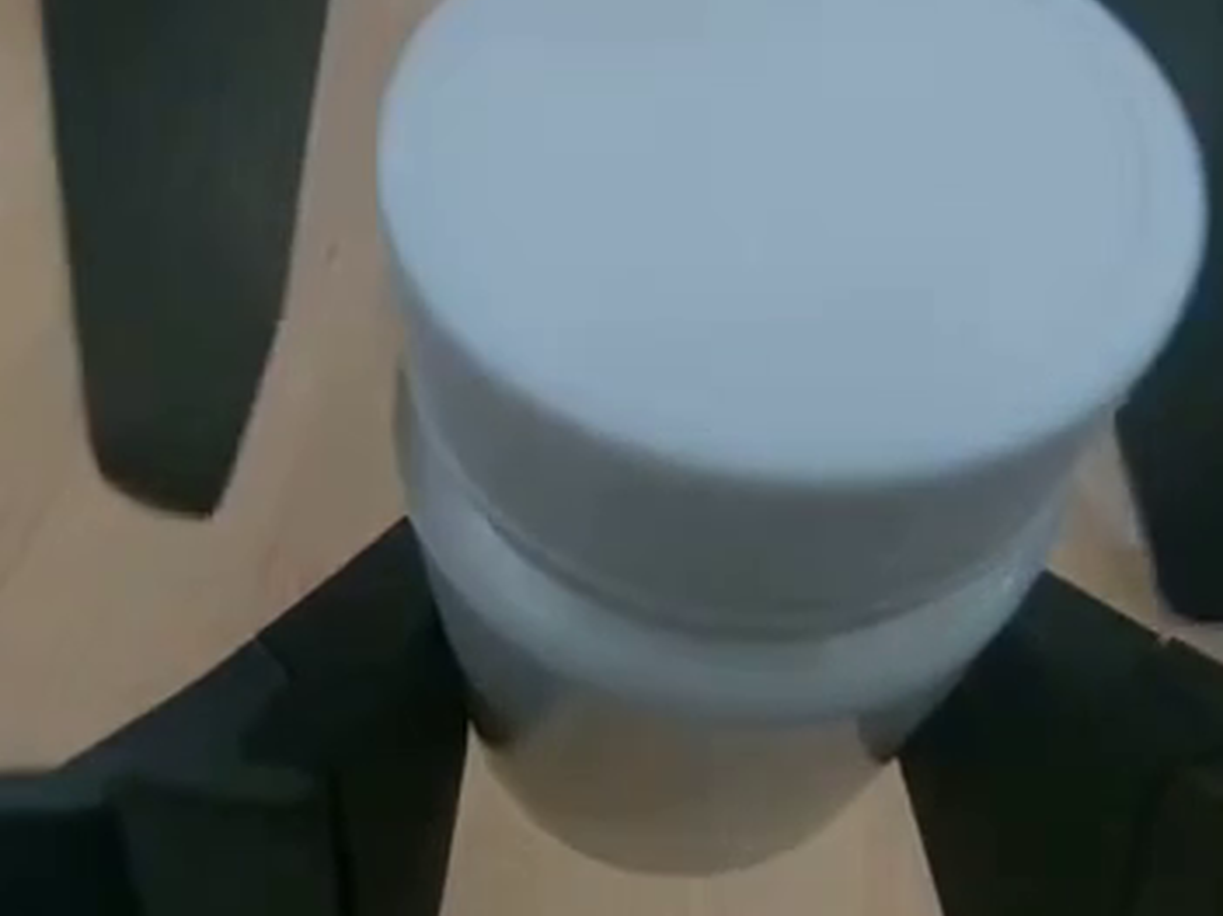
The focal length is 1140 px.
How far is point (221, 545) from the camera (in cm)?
24.9
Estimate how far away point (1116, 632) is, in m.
0.077
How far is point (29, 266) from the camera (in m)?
0.280
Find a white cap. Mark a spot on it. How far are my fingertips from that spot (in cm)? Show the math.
Where the fingertips would meet: pixel (651, 580), depth ≈ 10.9 cm
White cap: pixel (796, 165), depth ≈ 5.1 cm
Ahead = object depth − fingertip depth = 5.1 − 10.9 = -5.8 cm
Right of the fingertips ≈ 0.1 cm
Down from the fingertips ≈ -2.8 cm
Total distance = √(ahead² + right² + down²) = √((-5.8)² + 0.1² + (-2.8)²) = 6.4 cm
